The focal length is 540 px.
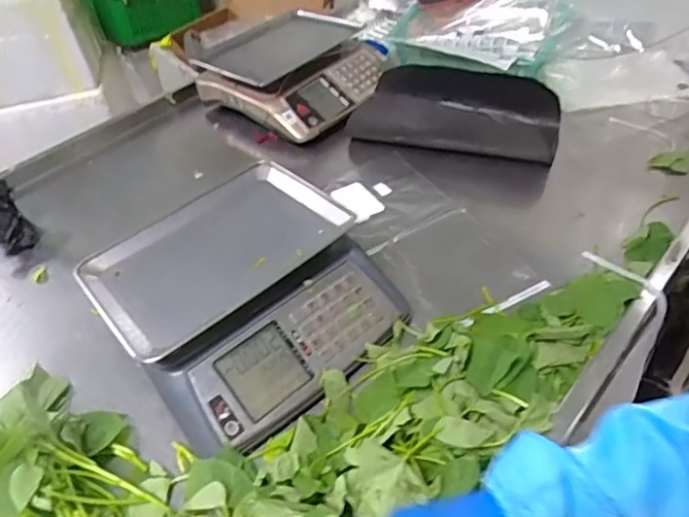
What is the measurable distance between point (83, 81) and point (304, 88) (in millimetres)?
942

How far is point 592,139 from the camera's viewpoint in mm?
1013

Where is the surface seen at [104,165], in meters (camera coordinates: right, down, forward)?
(-0.537, -0.207, 1.217)

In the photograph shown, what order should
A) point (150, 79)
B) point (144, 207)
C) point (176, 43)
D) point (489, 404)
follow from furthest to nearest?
point (150, 79), point (176, 43), point (144, 207), point (489, 404)

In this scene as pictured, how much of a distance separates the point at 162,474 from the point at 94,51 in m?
1.759

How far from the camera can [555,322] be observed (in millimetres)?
697

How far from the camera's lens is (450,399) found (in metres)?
0.610

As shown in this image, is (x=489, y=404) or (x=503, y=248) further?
(x=503, y=248)

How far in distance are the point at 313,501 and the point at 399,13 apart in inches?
51.32

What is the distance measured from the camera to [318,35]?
1.310 meters

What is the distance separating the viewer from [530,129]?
37.22 inches

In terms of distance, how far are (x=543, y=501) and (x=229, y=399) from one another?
0.374 metres

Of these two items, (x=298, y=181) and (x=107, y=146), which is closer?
(x=298, y=181)

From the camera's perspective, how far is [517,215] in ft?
3.243

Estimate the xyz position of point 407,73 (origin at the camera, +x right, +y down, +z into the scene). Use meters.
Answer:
(0.131, -0.383, 1.125)

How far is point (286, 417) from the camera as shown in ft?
2.125

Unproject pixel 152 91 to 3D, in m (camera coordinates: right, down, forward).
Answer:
(-0.757, -0.656, 2.143)

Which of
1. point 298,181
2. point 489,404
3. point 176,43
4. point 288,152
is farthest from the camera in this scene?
point 176,43

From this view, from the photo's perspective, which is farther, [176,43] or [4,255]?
[176,43]

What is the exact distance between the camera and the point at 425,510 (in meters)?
0.425

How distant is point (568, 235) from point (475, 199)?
0.202 meters

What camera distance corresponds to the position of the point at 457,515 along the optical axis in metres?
0.412

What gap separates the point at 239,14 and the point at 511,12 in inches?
49.65
